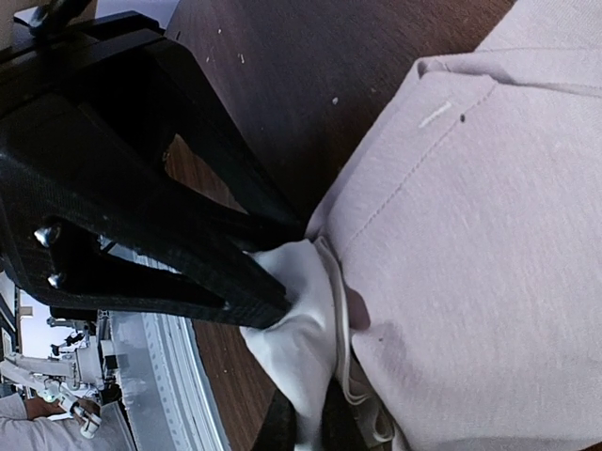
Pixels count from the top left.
Camera distance of pixel (425, 140)?
Answer: approximately 71 mm
How do pixel (477, 115) and pixel (324, 268) compare, which is closer to the camera?
Answer: pixel (477, 115)
What's the camera's distance to pixel (360, 157)?
Answer: approximately 94 mm
